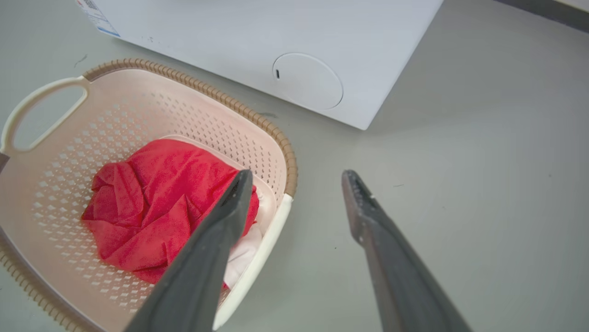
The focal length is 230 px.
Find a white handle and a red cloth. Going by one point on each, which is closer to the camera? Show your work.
White handle: pixel (80, 82), depth ≈ 28.1 cm
Red cloth: pixel (160, 189), depth ≈ 32.4 cm
Comparison: 28.1 < 32.4
Closer: white handle
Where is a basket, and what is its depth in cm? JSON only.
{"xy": [144, 103], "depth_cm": 34.6}
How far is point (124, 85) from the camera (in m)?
0.318
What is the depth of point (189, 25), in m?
0.355
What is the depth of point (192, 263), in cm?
6.7
